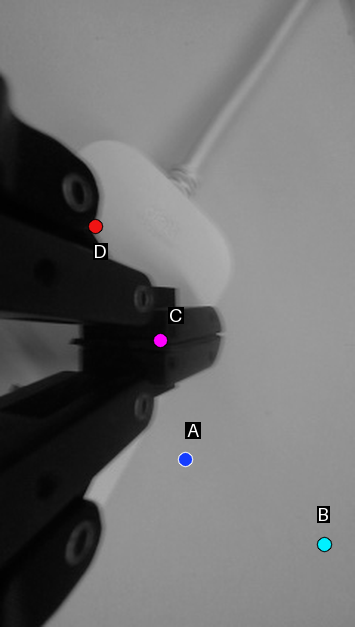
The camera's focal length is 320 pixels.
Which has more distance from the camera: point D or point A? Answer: Point A
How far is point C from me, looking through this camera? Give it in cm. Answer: About 8.1 cm
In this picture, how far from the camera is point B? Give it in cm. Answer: About 19.4 cm
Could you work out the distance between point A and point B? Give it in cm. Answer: About 12.3 cm
